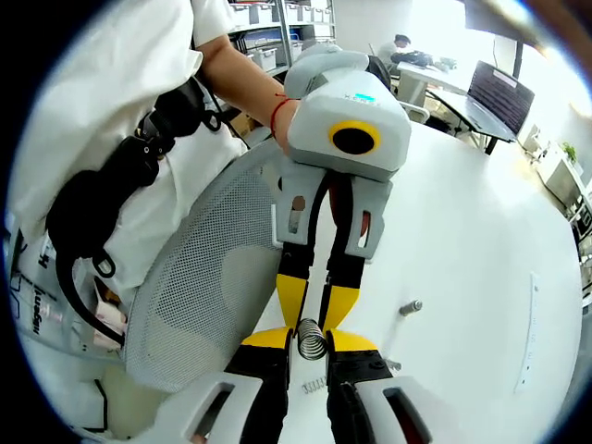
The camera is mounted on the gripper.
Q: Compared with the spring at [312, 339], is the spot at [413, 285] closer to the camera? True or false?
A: False
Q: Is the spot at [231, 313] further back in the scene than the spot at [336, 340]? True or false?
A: True
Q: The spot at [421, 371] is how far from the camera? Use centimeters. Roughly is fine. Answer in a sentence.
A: The spot at [421, 371] has a depth from the camera of 21 centimetres.
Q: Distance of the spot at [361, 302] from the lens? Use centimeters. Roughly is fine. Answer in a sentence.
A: The distance from the camera to the spot at [361, 302] comes out to 28 centimetres.
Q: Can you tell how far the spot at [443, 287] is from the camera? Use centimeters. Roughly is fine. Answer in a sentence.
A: The spot at [443, 287] lies at roughly 27 centimetres from the camera.
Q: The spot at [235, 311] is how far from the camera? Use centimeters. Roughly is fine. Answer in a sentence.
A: In camera coordinates, the spot at [235, 311] has a depth of 29 centimetres.
